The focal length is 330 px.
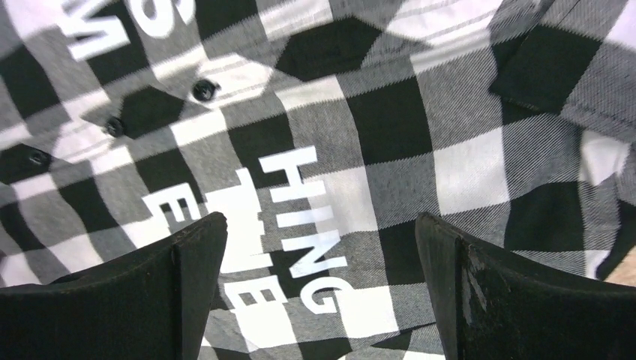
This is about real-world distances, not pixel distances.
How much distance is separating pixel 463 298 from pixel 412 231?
0.272ft

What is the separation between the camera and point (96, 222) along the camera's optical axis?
0.755 ft

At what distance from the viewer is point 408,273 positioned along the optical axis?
18.8 cm

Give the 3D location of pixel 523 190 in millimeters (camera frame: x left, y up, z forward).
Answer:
(-97, -2, 157)

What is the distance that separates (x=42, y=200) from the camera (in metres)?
0.233

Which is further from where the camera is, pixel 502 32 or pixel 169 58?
pixel 169 58

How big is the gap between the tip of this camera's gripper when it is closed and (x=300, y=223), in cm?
4.8

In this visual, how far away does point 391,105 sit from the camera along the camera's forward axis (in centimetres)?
16.2

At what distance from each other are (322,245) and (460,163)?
90 millimetres

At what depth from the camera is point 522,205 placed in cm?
16.1

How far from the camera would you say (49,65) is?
19.3cm

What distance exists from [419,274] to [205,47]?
17.2cm

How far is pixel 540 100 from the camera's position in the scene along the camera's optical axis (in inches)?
5.59

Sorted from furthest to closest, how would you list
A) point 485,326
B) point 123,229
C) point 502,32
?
point 123,229 → point 502,32 → point 485,326

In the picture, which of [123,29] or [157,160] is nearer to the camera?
[123,29]

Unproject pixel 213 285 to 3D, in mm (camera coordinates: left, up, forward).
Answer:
(45, -40, 131)

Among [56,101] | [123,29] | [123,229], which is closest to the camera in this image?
[123,29]

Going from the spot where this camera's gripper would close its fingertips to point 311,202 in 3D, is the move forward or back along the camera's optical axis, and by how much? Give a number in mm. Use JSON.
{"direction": "forward", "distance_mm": 39}

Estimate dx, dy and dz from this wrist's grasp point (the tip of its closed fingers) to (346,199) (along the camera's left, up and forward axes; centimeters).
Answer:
(-1.4, 0.7, 3.2)

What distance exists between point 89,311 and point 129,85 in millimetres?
165

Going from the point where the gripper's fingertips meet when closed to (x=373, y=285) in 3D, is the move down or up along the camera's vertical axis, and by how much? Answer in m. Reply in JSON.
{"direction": "down", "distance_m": 0.044}

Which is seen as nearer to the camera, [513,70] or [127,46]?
[513,70]

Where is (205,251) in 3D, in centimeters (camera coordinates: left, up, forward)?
(4.5, -2.5, 12.3)

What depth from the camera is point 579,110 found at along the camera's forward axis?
0.464 feet

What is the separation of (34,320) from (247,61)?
14.7cm

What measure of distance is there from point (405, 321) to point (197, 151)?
0.537 ft

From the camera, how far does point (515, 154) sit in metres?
0.156
